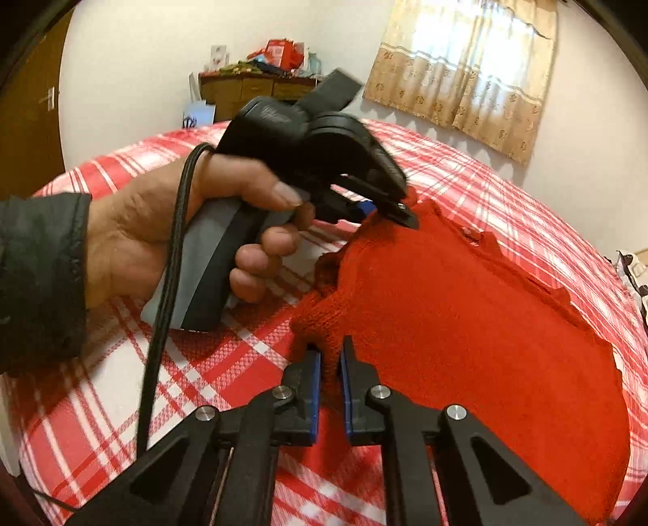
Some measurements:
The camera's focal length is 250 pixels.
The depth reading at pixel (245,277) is 13 centimetres.
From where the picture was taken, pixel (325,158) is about 13 centimetres away.
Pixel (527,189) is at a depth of 138 centimetres.
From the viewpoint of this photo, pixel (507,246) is 30 centimetres away.
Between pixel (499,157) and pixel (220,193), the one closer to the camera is pixel (220,193).
